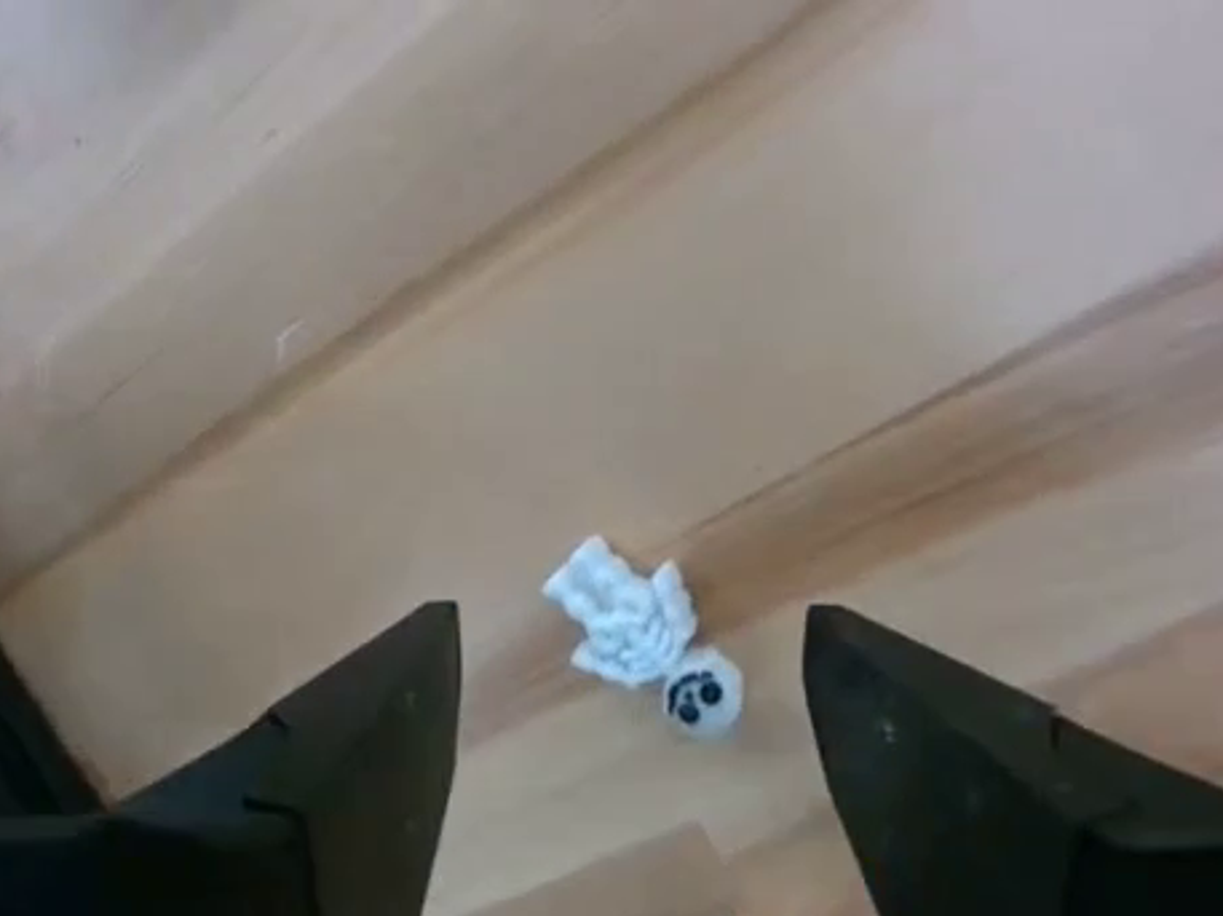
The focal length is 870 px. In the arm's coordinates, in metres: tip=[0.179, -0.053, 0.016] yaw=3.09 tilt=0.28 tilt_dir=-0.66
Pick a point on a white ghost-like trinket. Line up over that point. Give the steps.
White ghost-like trinket: at (614, 603)
Going straight down, the gripper lands at: (664, 574)
Error right in the picture ≈ -0.009 m
Error up in the picture ≈ -0.005 m
Picture right, in the arm's axes = (cos(yaw), sin(yaw)) = (cos(3.09), sin(3.09)) = (-0.999, 0.052)
Picture up, in the arm's axes = (-sin(yaw), cos(yaw)) = (-0.052, -0.999)
Move = error right × picture right + error up × picture up = -0.009 × (-0.999, 0.052) + (-0.005) × (-0.052, -0.999) = (0.009, 0.005) m
New position = tip + move = (0.179, -0.053) + (0.009, 0.005) = (0.188, -0.048) m
Distance to move = √(0.009² + 0.005²) = 0.010 m
Lined up before moving (within 0.02 m)? 0.010 < 0.02, so yes
